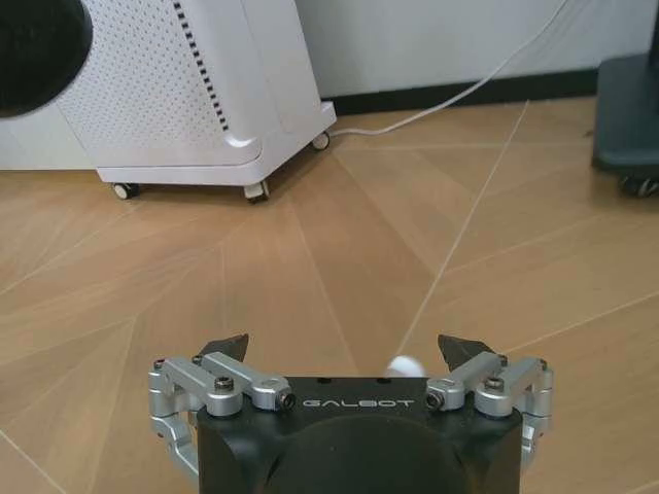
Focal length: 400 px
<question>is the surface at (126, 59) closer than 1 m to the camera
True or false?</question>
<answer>True</answer>
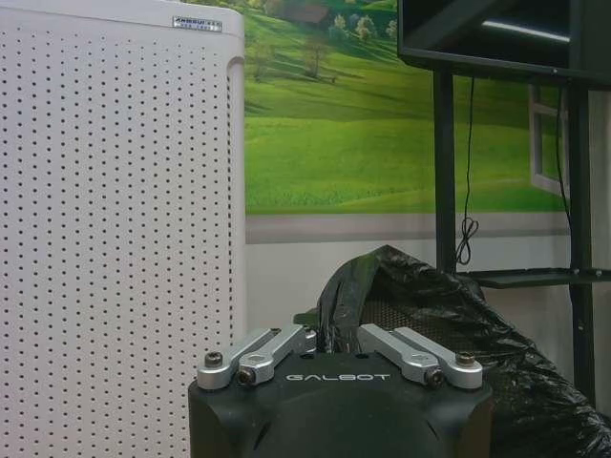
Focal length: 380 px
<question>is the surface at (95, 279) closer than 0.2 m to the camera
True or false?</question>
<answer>False</answer>
